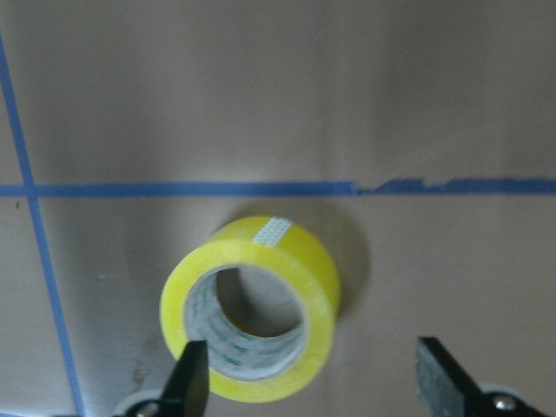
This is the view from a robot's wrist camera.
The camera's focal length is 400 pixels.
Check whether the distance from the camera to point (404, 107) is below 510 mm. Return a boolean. true
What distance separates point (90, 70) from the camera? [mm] 273 mm
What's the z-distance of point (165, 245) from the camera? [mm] 299 mm
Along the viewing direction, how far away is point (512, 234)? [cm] 24.1 cm
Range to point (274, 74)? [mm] 246 mm
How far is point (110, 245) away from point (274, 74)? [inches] 7.1 in
